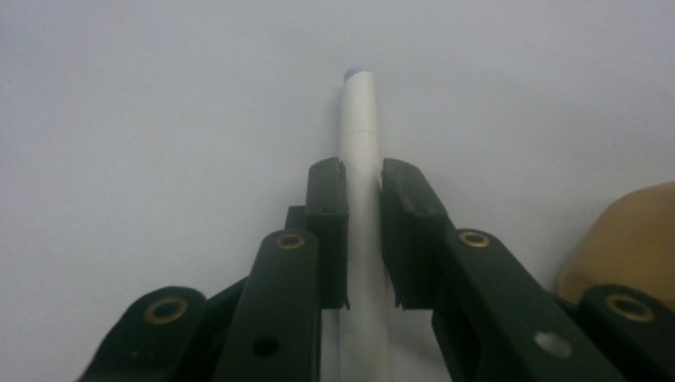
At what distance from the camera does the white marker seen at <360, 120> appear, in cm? ~10.6cm
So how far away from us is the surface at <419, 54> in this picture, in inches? ~5.5in
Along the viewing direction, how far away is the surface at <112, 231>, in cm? ~10.6cm
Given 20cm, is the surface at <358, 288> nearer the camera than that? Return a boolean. true
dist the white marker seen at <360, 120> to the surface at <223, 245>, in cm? ~5.7cm
